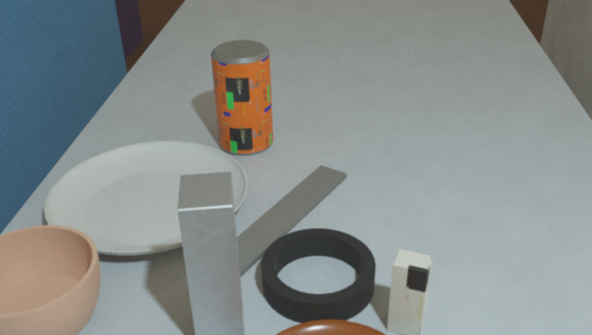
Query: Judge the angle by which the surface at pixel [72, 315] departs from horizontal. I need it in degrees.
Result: 83
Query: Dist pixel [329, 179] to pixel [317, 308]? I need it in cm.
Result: 21.1
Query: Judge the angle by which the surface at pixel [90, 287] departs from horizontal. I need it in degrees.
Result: 87
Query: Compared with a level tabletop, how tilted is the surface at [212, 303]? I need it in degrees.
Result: 90
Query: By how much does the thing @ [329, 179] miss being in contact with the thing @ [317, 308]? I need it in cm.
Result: 1.4
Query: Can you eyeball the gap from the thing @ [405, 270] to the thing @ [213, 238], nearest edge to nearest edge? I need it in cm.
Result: 11.4
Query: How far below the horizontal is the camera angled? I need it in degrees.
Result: 32
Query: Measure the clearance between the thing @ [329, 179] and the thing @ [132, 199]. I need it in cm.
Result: 1.7
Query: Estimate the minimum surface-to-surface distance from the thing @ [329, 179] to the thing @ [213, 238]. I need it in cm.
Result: 3.3
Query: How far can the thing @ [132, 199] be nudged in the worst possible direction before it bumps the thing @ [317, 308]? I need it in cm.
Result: 5.9
